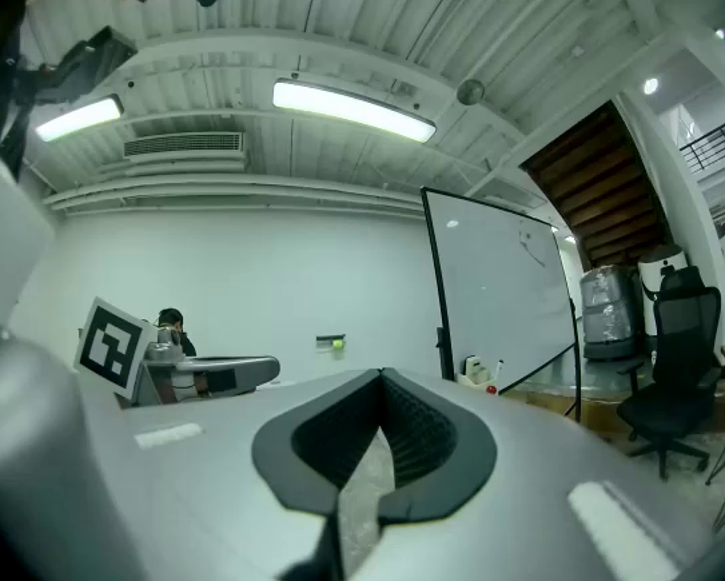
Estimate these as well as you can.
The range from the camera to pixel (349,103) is 1.0 m.
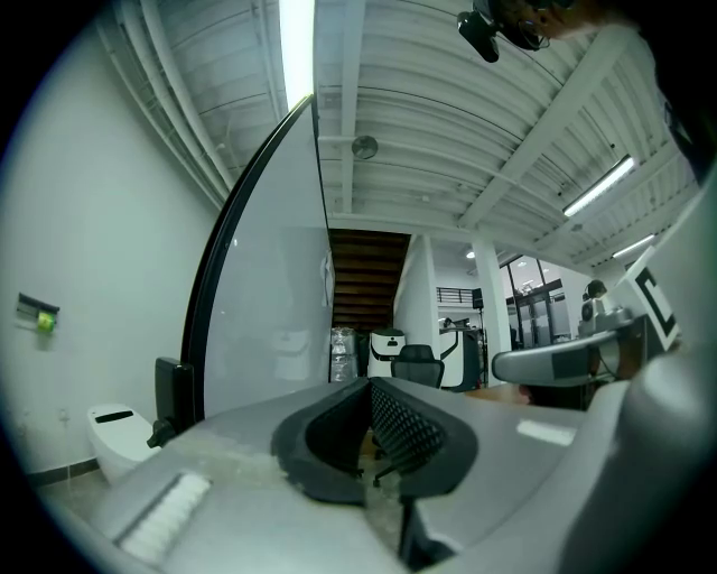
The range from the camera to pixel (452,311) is 6.3 m.
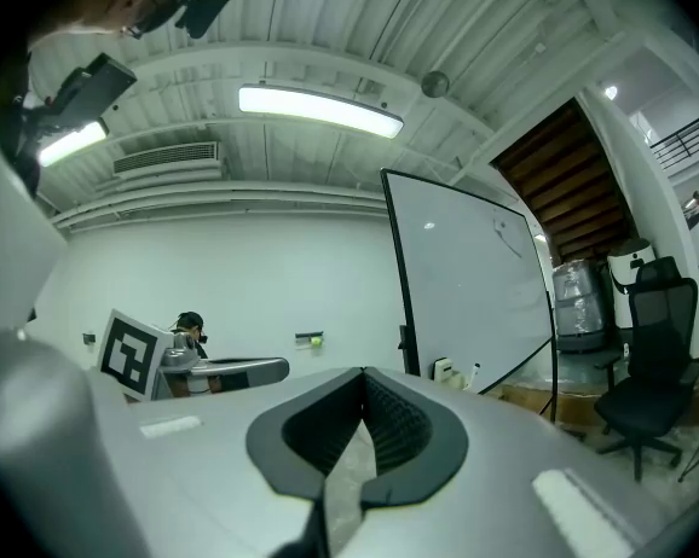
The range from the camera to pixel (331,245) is 2.3 m.
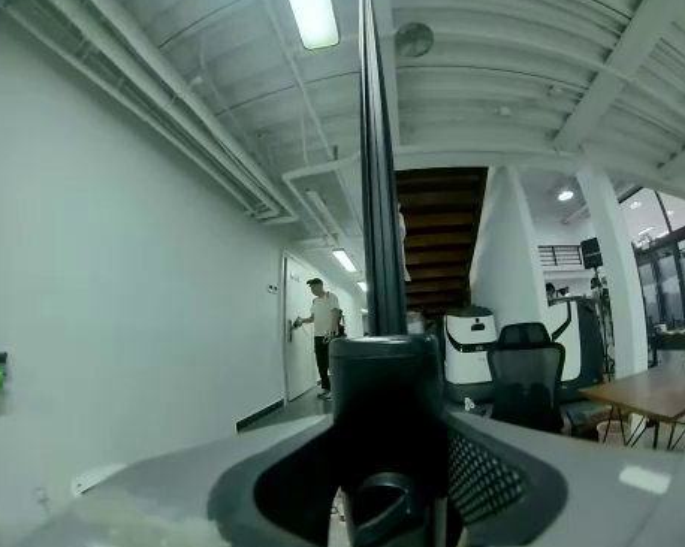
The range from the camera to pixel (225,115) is 1.6 m.
